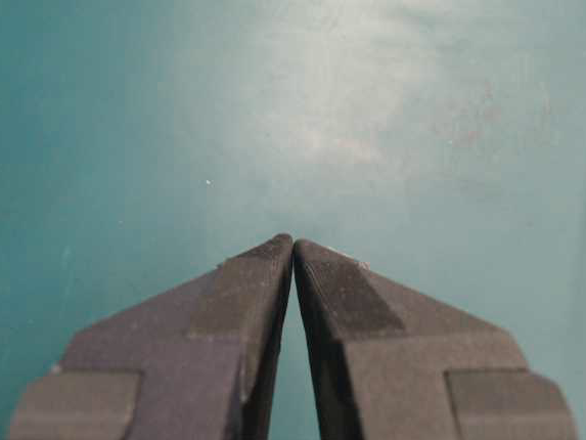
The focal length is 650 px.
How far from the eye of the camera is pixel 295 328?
210mm

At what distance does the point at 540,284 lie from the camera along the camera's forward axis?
0.686ft

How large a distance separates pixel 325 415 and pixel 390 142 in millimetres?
145

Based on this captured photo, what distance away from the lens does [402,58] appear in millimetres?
275

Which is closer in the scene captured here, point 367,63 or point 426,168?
point 426,168

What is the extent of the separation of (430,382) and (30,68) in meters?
0.23

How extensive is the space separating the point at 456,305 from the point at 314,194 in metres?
0.06

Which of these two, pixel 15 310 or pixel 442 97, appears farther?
pixel 442 97

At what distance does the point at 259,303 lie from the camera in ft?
0.36

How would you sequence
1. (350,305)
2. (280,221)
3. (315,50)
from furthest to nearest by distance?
(315,50)
(280,221)
(350,305)

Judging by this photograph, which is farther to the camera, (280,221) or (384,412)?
(280,221)

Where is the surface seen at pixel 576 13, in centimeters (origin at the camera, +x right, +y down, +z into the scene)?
(13.0, -9.5, 30.1)

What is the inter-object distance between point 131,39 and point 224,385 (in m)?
0.22

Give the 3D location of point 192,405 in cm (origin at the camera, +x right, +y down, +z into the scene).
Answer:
(-1.2, 2.2, 7.8)

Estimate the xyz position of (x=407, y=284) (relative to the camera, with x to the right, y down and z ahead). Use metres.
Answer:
(0.037, 0.021, 0.212)

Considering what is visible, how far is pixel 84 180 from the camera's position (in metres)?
0.23

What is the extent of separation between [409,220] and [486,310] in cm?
4.0

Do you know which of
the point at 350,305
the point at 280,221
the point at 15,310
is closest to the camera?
the point at 350,305

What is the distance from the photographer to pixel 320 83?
26.4 centimetres

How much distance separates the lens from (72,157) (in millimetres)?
238

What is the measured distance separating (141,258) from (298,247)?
0.08 meters

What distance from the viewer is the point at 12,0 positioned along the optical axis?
28.0 centimetres

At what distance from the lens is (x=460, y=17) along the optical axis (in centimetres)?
29.4
